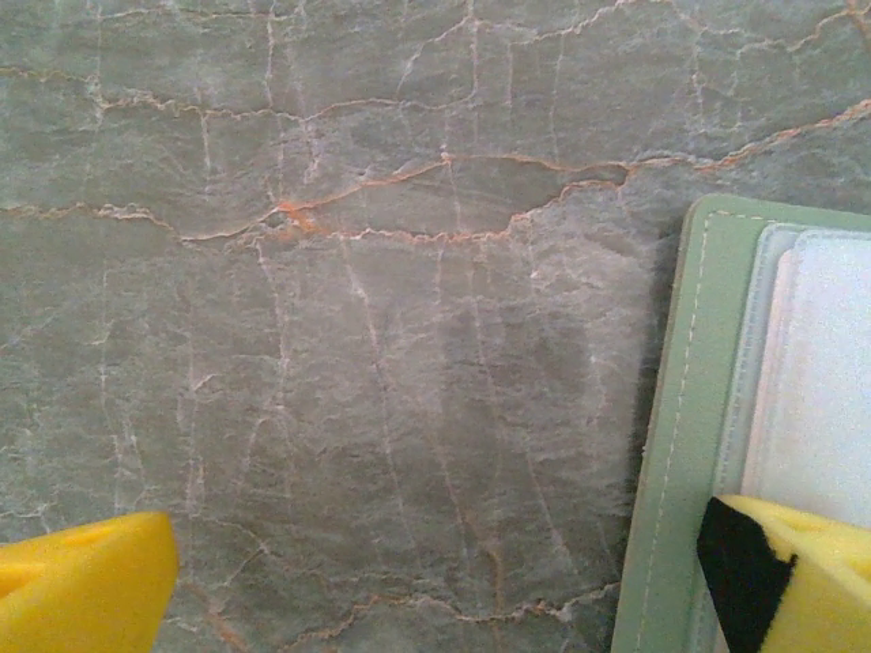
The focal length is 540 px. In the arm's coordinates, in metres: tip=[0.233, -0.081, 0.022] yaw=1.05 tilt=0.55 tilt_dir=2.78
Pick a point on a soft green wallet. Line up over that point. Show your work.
Soft green wallet: pixel (667, 615)
Going straight down, the gripper lands at: (443, 505)
Gap right in the picture ≈ 0.042 m
Gap up in the picture ≈ -0.020 m
Picture right, in the arm's axes = (cos(yaw), sin(yaw)) = (cos(1.05), sin(1.05)) = (0.498, 0.867)
Picture up, in the arm's axes = (-sin(yaw), cos(yaw)) = (-0.867, 0.498)
Move = gap right × picture right + gap up × picture up = 0.042 × (0.498, 0.867) + (-0.020) × (-0.867, 0.498) = (0.038, 0.026) m
New position = tip + move = (0.233, -0.081) + (0.038, 0.026) = (0.271, -0.055) m
Distance to move = √(0.038² + 0.026²) = 0.046 m
Already lined up (within 0.02 m)? 0.046 ≥ 0.02, so no
